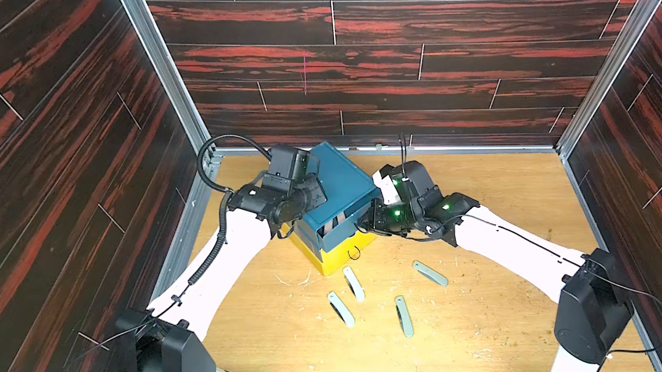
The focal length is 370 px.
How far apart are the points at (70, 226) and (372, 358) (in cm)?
66.5
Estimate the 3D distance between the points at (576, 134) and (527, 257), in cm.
84.8
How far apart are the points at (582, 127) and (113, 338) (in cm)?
125.5
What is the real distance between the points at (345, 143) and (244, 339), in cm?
68.0
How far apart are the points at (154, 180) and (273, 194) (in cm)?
57.4
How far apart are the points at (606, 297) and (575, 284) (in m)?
0.080
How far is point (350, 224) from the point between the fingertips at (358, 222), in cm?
1.8
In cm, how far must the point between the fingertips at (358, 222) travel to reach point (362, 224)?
2.4
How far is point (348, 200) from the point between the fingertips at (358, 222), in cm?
5.6
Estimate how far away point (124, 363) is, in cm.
43.3
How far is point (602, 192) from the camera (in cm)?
106.6
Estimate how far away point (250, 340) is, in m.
0.856
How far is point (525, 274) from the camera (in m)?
0.527
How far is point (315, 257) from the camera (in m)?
0.898
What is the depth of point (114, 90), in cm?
82.5
